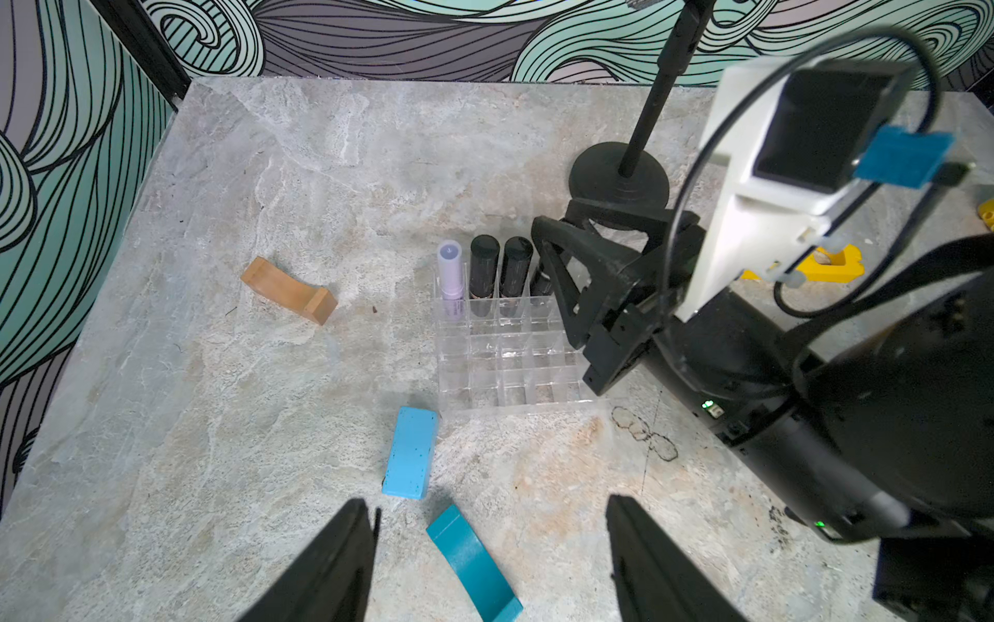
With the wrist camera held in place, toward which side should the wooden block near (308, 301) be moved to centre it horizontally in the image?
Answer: right
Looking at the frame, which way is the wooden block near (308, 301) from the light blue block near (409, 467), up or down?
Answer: up
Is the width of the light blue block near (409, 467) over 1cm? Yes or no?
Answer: Yes
